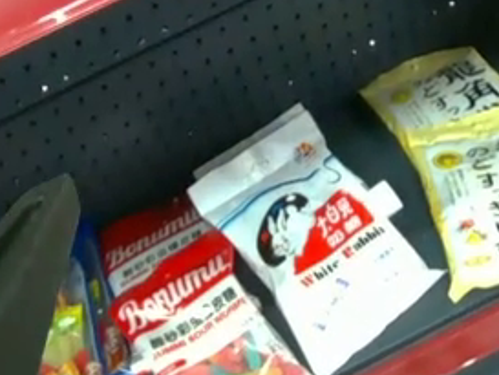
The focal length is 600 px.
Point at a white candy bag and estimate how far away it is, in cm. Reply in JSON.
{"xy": [282, 198], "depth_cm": 54.8}
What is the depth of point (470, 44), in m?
0.671
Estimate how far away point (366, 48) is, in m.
0.634
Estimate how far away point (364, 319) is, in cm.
49.8
